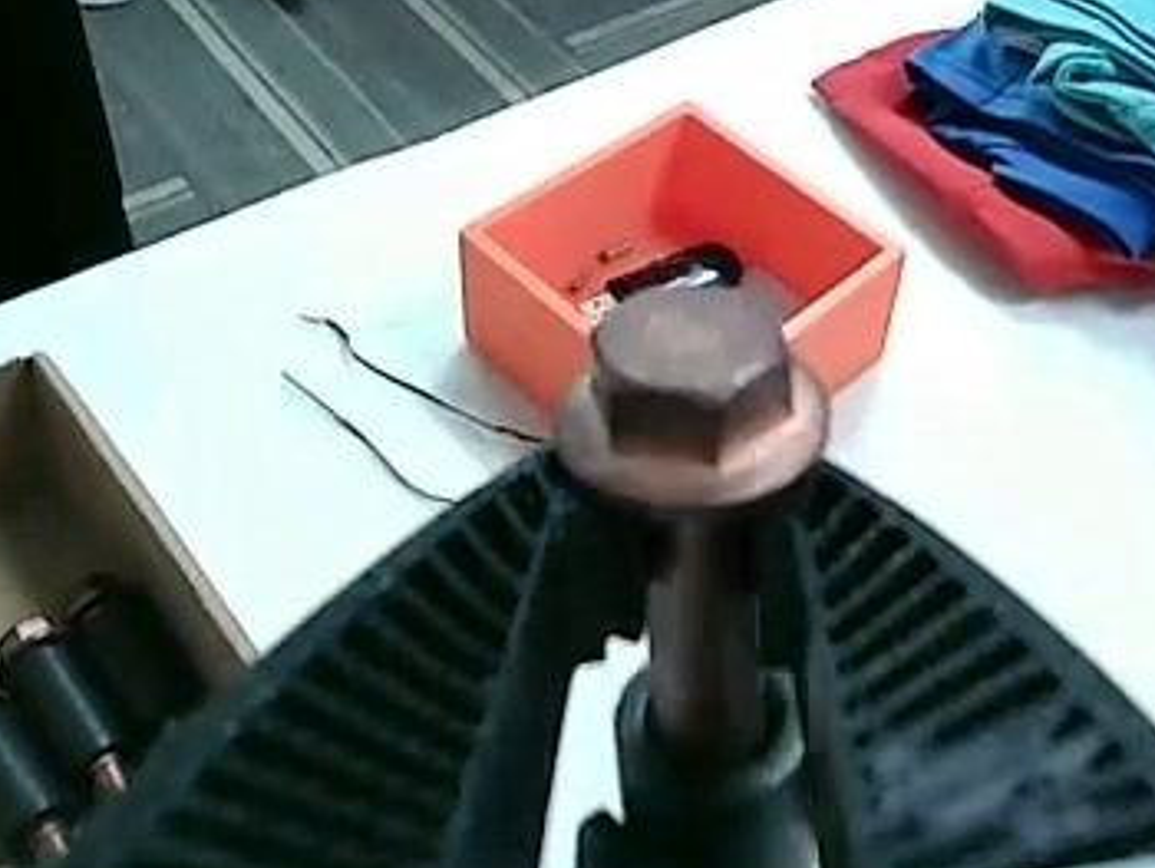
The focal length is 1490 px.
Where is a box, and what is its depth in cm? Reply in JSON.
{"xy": [671, 189], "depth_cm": 51.8}
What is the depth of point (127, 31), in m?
1.569
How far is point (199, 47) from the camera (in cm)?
156.3
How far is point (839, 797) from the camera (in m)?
0.092
